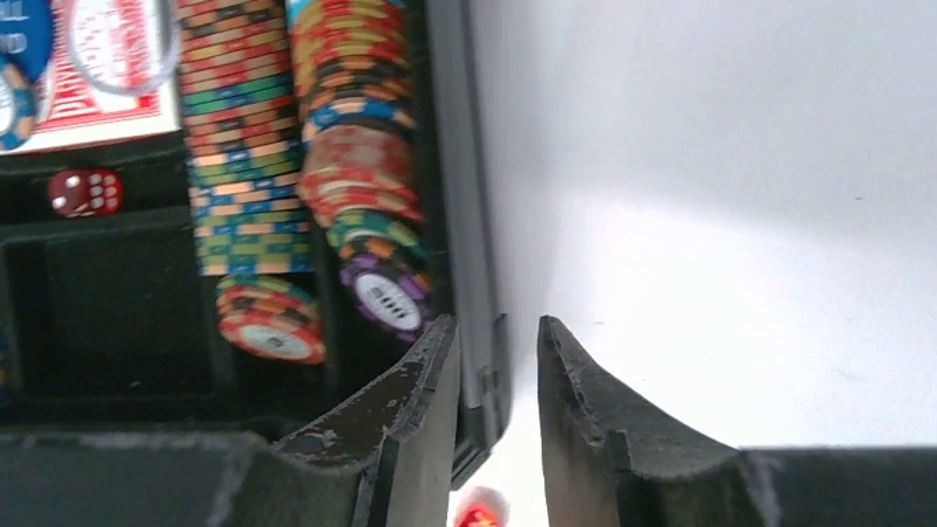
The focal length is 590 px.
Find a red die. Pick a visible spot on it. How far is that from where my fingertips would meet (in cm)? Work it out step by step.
Where the fingertips would meet: at (498, 326), depth ≈ 14.9 cm
Red die: at (82, 189), depth ≈ 23.0 cm
Forward = object depth − fingertip depth = 23.0 − 14.9 = 8.1 cm
Right of the fingertips ≈ -16.4 cm
Down from the fingertips ≈ -4.4 cm
Total distance = √(forward² + right² + down²) = √(8.1² + (-16.4)² + (-4.4)²) = 18.8 cm
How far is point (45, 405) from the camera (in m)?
0.24
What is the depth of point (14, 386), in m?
0.24
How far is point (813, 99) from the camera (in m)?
0.20
